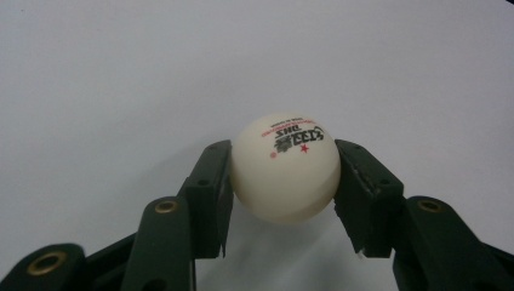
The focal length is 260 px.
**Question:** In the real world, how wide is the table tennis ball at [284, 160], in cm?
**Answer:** 3.1

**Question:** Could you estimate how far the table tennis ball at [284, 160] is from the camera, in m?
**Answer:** 0.065

